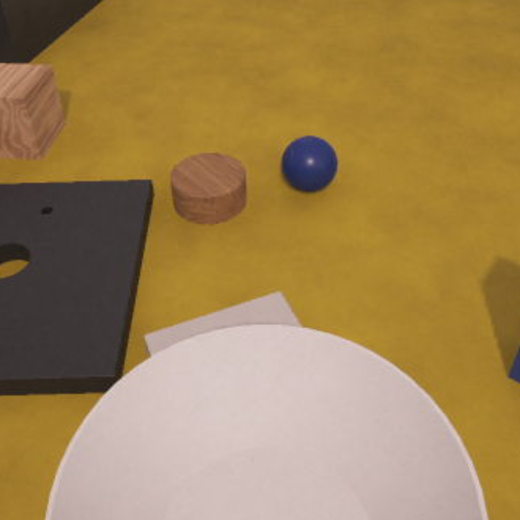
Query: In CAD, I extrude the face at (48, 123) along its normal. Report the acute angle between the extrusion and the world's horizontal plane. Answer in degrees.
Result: about 0°
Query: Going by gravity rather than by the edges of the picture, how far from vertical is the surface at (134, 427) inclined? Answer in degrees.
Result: about 31°
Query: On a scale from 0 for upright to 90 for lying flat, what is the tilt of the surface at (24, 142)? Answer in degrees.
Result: about 0°
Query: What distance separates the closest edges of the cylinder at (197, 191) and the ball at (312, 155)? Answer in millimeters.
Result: about 28 millimeters
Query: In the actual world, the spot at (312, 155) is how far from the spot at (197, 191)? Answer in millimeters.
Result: about 87 millimeters
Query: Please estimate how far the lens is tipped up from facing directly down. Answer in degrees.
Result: about 46°
